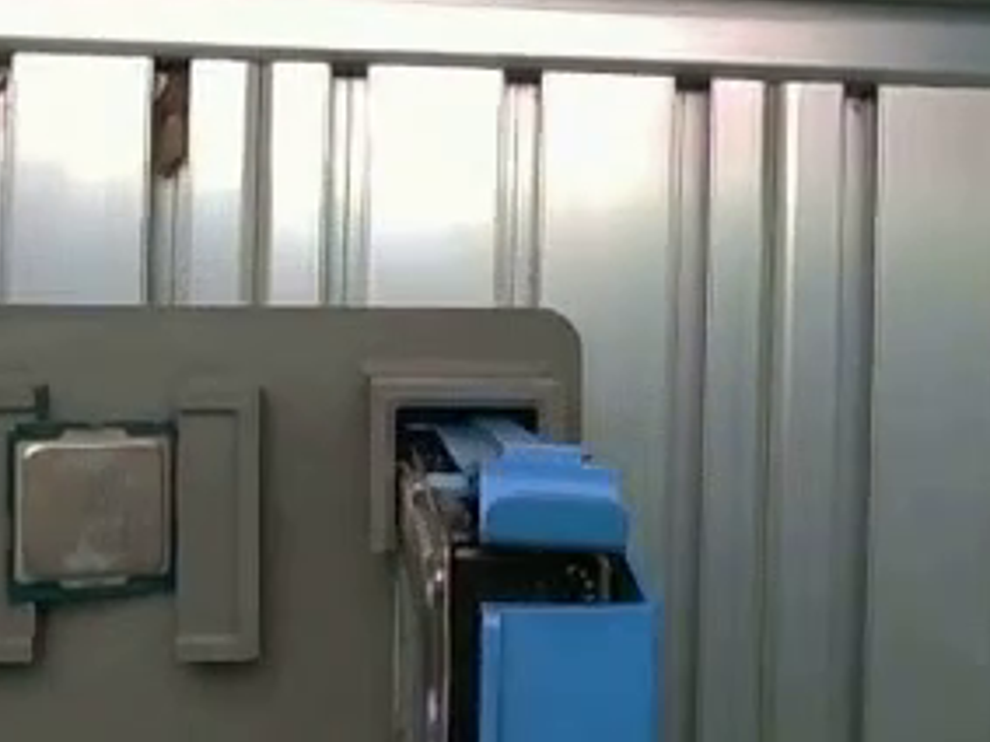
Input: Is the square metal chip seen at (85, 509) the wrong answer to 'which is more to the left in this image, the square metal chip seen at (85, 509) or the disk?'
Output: No.
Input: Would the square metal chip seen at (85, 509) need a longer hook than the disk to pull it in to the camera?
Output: Yes.
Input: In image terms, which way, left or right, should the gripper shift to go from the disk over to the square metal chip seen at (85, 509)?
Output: Left.
